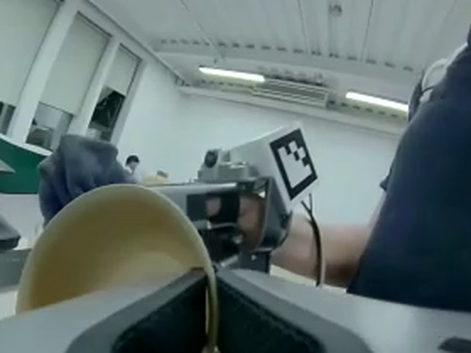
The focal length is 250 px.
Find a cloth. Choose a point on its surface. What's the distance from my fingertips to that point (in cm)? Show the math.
Where the fingertips would meet: pixel (218, 264), depth ≈ 11.0 cm
Cloth: pixel (83, 164), depth ≈ 15.7 cm
Ahead = object depth - fingertip depth = 15.7 - 11.0 = 4.7 cm
Right of the fingertips ≈ -8.4 cm
Down from the fingertips ≈ -4.2 cm
Straight-line distance = sqrt(ahead^2 + right^2 + down^2) = sqrt(4.7^2 + (-8.4)^2 + (-4.2)^2) = 10.5 cm
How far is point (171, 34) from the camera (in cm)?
403.2
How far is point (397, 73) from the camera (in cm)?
266.5
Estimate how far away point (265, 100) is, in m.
4.49
